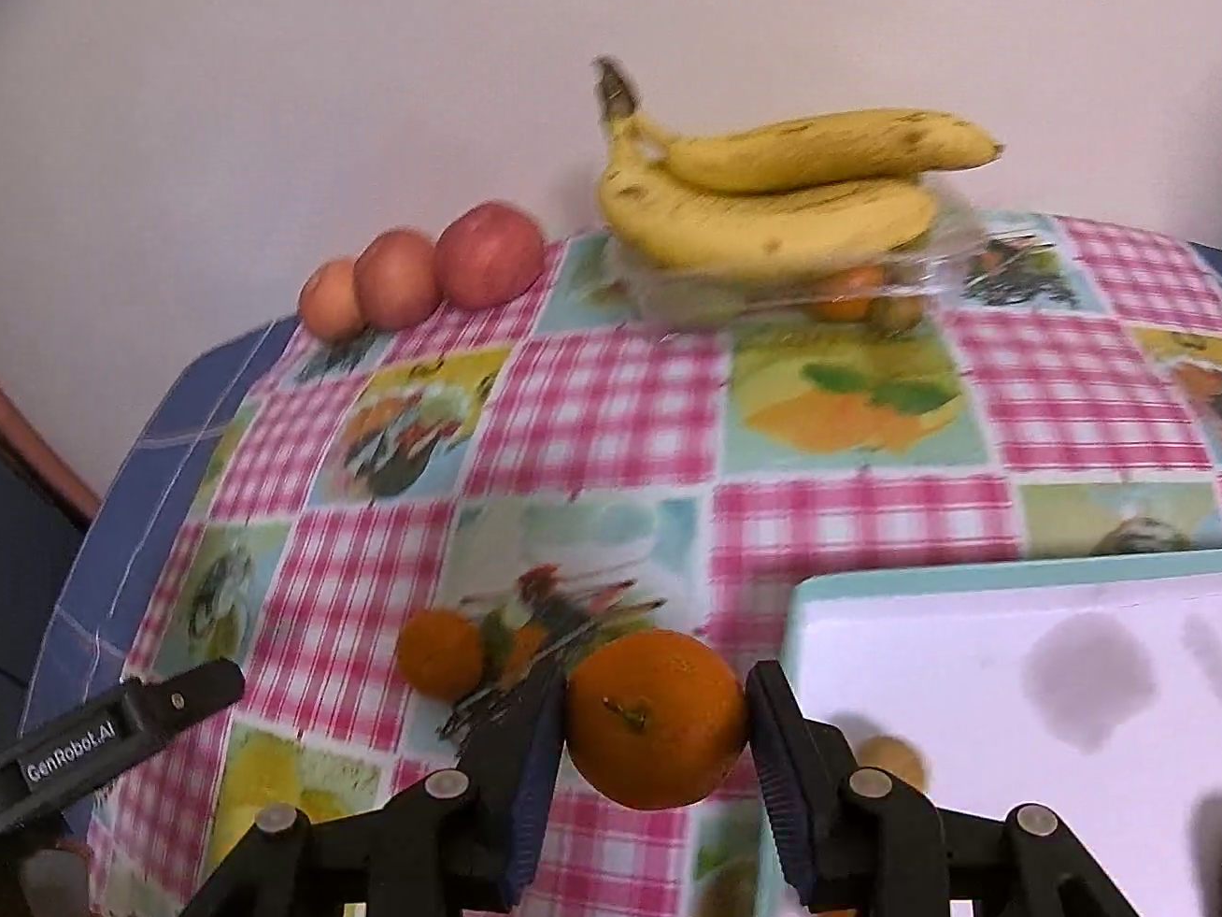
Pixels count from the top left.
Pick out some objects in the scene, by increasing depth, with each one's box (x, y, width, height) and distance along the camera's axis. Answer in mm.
small brown nut: [857, 736, 71, 57], 143 mm
yellow banana: [598, 58, 404, 135], 226 mm
clear plastic container: [604, 177, 383, 155], 226 mm
yellow banana: [597, 120, 338, 160], 232 mm
red apple: [434, 201, 111, 109], 327 mm

